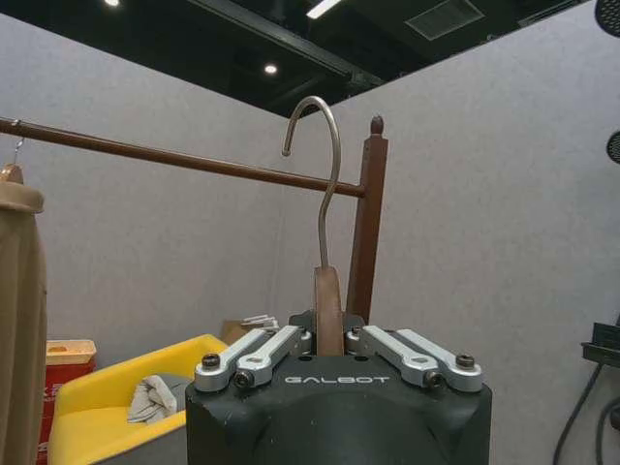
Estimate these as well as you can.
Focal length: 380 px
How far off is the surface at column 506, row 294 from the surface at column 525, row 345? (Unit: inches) 6.8
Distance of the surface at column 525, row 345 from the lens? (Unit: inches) 48.2
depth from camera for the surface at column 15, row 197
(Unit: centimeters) 52.4
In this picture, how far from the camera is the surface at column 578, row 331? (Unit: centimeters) 113.3
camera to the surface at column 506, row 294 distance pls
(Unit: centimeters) 128.4
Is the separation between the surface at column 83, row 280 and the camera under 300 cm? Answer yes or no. Yes
